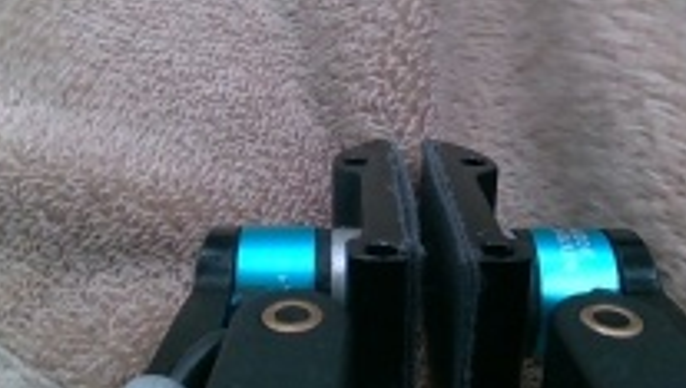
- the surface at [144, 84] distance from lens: 113 millimeters
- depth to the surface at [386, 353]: 80 millimeters
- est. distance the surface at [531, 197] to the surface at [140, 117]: 61 millimeters
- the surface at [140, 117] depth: 108 millimeters
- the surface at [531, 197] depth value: 113 millimeters
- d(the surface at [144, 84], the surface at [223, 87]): 12 millimeters
